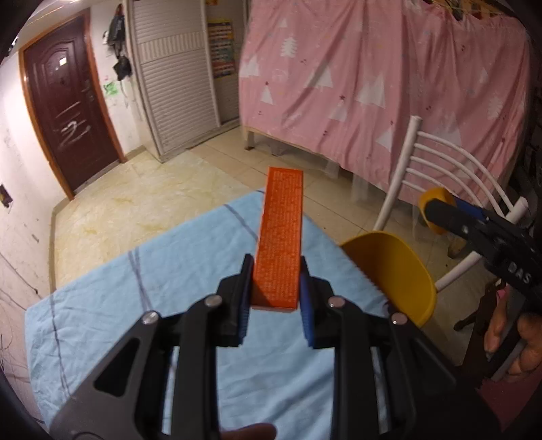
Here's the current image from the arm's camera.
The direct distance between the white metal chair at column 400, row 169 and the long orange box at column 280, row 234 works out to 51 centimetres.
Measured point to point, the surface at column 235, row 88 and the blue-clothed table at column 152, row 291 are 244 centimetres apart.
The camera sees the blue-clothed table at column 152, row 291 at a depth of 21 centimetres.
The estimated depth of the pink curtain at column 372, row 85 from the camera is 95 centimetres.
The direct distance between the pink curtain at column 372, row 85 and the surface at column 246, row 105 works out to 104 centimetres.
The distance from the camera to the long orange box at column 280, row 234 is 11 centimetres.
